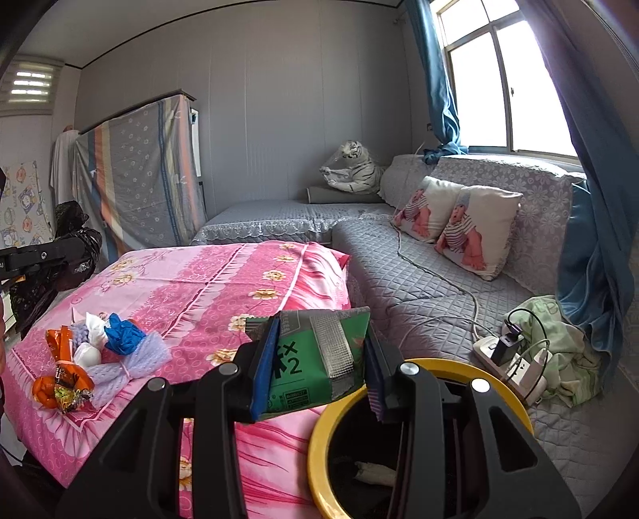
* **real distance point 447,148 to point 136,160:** 262 centimeters
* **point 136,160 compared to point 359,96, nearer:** point 136,160
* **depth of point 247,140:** 223 centimeters
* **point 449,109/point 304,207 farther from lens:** point 304,207
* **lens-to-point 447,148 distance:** 145 centimeters
